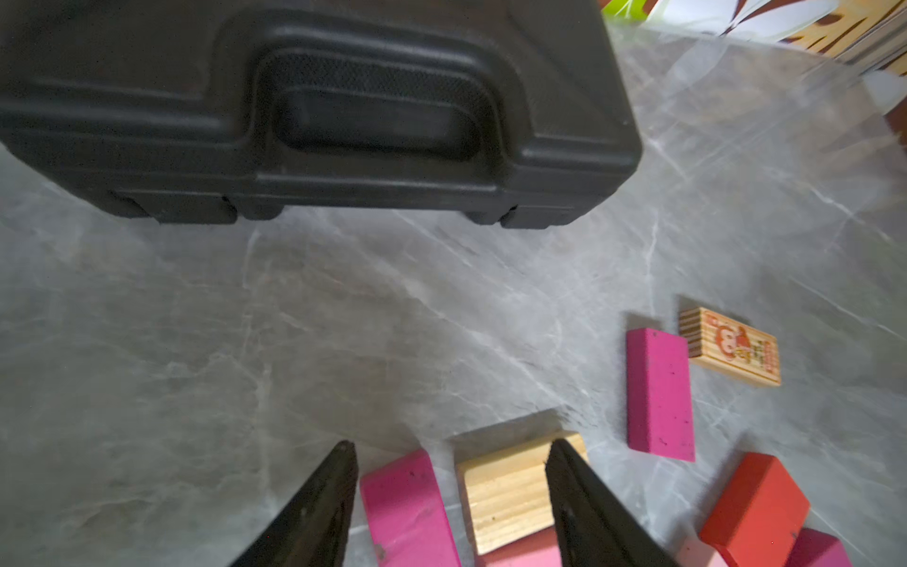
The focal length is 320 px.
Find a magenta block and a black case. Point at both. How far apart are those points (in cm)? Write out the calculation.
Magenta block: pixel (407, 502), depth ≈ 12.4 cm
Black case: pixel (314, 113), depth ≈ 13.1 cm
Offset across the image ≈ 15.1 cm
Depth offset = 13.1 - 12.4 = 0.7 cm
Total distance = √(offset across the image² + depth offset²) = √(15.1² + 0.7²) = 15.1 cm
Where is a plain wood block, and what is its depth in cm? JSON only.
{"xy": [505, 495], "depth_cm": 13.4}
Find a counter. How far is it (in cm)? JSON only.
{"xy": [244, 320], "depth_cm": 13.9}
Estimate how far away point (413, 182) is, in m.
0.13
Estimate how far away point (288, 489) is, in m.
0.13
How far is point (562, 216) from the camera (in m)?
0.17
